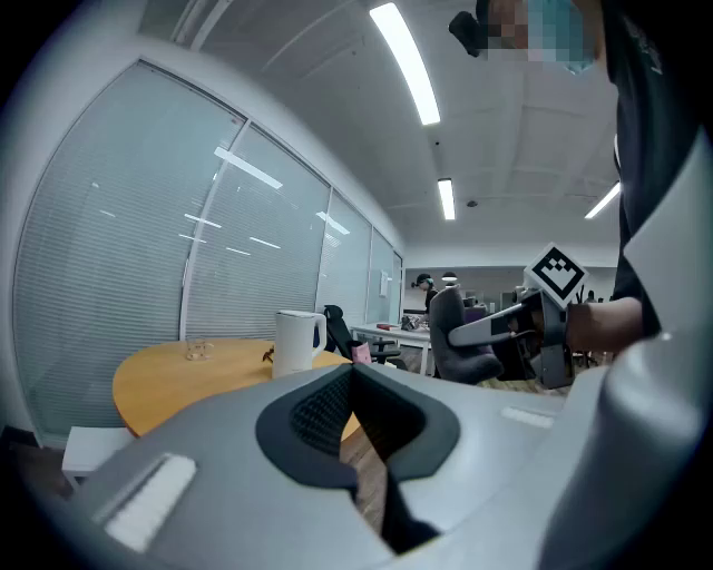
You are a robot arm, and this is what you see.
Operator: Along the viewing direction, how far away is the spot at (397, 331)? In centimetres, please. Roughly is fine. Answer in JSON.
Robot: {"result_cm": 200}
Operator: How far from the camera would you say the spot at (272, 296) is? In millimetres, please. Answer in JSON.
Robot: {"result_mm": 1220}
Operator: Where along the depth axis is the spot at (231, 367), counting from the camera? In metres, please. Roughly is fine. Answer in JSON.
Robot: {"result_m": 0.53}
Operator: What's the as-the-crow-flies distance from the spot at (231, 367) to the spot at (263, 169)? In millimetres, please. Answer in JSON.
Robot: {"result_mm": 1359}
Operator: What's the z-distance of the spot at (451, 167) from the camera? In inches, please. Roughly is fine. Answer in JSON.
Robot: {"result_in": 94}
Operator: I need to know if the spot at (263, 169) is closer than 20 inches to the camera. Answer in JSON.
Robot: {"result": false}
